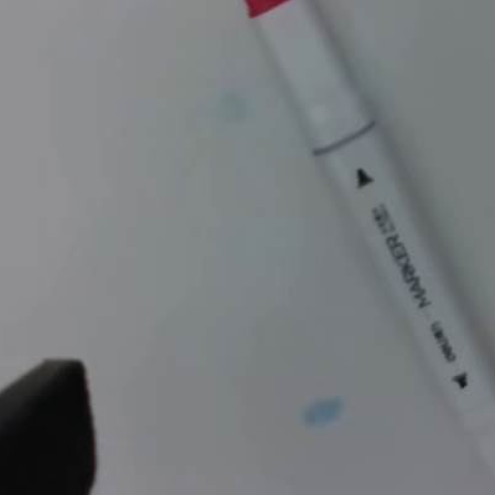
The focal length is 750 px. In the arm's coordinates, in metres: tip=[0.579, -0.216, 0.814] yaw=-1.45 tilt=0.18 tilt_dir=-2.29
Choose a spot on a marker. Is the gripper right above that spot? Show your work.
Marker: pixel (385, 228)
Where the gripper would land: (334, 172)
Error right in the picture ≈ 0.012 m
Error up in the picture ≈ -0.017 m
Picture right, in the arm's axes = (cos(yaw), sin(yaw)) = (cos(-1.45), sin(-1.45)) = (0.121, -0.993)
Picture up, in the arm's axes = (-sin(yaw), cos(yaw)) = (0.993, 0.121)
Move = error right · picture right + error up · picture up = 0.012 · (0.121, -0.993) + (-0.017) · (0.993, 0.121) = (-0.015, -0.014) m
Target = tip + move = (0.579, -0.216) + (-0.015, -0.014) = (0.564, -0.230) m
Length of the move = √((-0.015)² + (-0.014)²) = 0.021 m
Lined up (within 0.02 m)? 0.021 ≥ 0.02, so no
